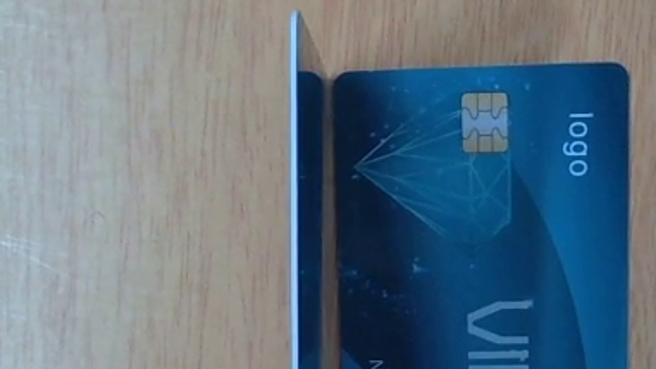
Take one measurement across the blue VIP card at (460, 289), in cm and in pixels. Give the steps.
True span ≈ 5.3 cm
Edge pixels: (340, 289), (627, 289)
Apparent span = 627 − 340 = 287 px
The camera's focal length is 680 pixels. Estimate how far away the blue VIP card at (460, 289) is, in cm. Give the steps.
Distance = focal length × true span / apparent span = 680 × 5.3 / 287 = 12.6 cm
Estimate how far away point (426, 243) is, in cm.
12.6
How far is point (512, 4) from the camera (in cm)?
12.2
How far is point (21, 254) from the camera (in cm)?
13.2
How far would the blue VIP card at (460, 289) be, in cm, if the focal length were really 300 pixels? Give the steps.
Distance = focal length × true span / apparent span = 300 × 5.3 / 287 = 5.5 cm
